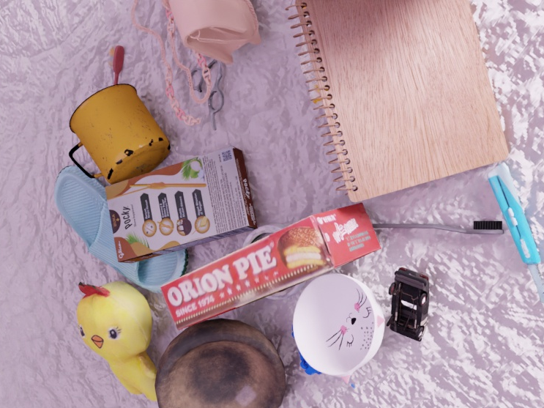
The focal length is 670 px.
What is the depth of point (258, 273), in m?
0.73
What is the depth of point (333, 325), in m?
0.74
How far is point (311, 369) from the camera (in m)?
0.81
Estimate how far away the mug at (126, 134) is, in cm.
88.2
